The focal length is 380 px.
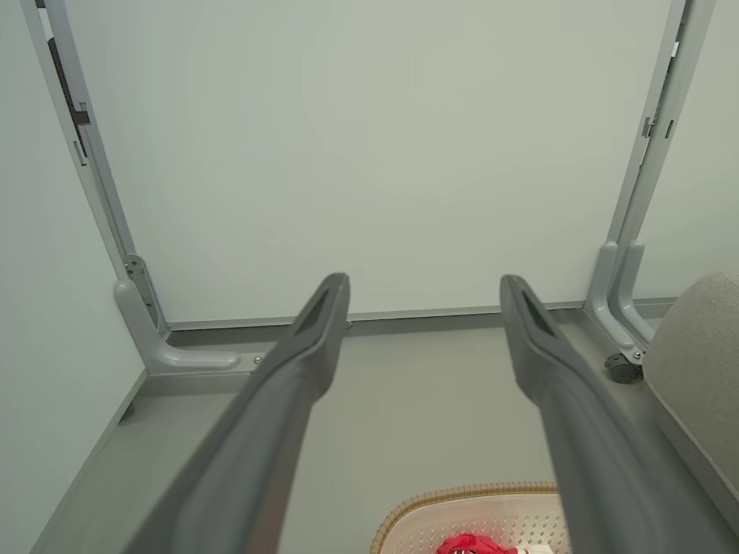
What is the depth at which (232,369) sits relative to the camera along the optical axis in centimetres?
71.8

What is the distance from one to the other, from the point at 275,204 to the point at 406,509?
52.4 centimetres

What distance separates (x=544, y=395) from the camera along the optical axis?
0.075 m

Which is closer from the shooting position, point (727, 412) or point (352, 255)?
point (727, 412)

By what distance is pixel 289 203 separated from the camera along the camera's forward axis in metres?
0.695

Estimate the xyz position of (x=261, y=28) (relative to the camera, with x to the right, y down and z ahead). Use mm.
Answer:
(-159, -366, 553)

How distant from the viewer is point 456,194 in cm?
69.9

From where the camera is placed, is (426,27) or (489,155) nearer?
(426,27)

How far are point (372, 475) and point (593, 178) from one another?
681 millimetres

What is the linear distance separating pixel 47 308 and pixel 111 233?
16.2cm

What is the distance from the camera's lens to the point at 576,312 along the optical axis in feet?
3.010

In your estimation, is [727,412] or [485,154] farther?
[485,154]

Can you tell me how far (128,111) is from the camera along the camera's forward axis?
0.605 m

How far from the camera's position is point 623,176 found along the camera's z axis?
69.3cm

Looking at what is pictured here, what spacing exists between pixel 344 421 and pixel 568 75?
0.727 m

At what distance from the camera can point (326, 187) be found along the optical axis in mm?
682

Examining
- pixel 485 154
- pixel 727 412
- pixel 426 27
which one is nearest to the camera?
pixel 727 412

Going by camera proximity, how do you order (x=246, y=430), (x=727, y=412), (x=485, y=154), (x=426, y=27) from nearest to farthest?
(x=246, y=430) → (x=727, y=412) → (x=426, y=27) → (x=485, y=154)

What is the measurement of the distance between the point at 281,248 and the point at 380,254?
0.191m

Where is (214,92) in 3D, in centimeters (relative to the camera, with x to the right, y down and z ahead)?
(-24.0, -28.7, 59.6)

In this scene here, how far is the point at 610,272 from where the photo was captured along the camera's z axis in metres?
0.782

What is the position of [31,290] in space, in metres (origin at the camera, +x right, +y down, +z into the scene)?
(-0.392, 0.015, 0.463)

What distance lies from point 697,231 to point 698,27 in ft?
1.412
